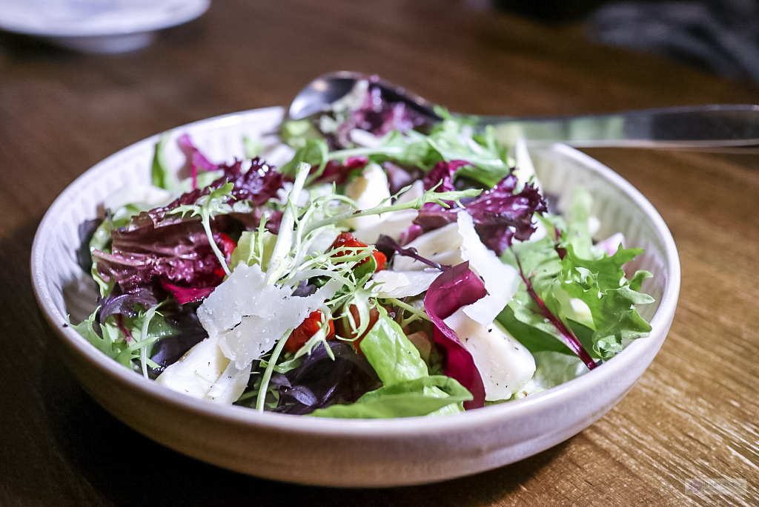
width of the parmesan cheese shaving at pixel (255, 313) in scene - 1.2 inches.
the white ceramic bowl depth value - 8.7 inches.
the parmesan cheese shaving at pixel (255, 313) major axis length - 1.9 inches.
